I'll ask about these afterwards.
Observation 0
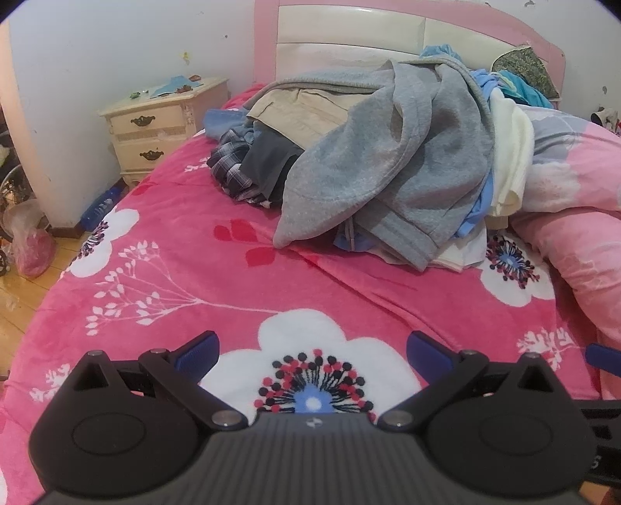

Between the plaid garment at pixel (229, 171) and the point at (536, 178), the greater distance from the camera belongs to the plaid garment at pixel (229, 171).
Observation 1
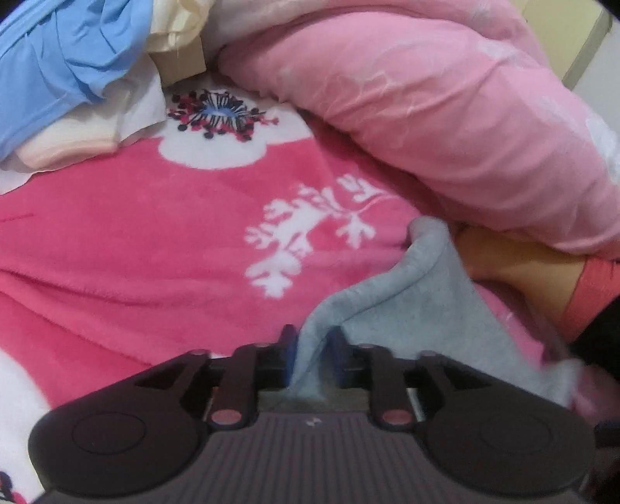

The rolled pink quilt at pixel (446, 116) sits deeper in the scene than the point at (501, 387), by 14.1 centimeters.
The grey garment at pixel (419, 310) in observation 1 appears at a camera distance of 17.0 centimeters.
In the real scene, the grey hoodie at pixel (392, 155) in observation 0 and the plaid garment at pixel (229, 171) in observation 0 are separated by 29.8 centimeters, point to point.
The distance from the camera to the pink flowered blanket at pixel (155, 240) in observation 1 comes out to 17.1 centimeters.
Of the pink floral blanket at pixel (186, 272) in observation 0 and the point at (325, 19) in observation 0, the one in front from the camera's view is the pink floral blanket at pixel (186, 272) in observation 0.
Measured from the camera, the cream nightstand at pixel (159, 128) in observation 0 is 103.1 centimeters away.
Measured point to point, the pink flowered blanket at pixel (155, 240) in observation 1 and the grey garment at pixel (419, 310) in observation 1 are 17.5 centimeters apart.
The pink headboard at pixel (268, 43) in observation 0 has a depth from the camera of 101.1 centimeters.
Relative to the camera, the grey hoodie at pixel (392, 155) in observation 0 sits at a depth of 35.2 centimeters.
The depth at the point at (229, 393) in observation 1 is 7.0 centimeters.
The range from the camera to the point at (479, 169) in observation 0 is 36.6 centimeters.
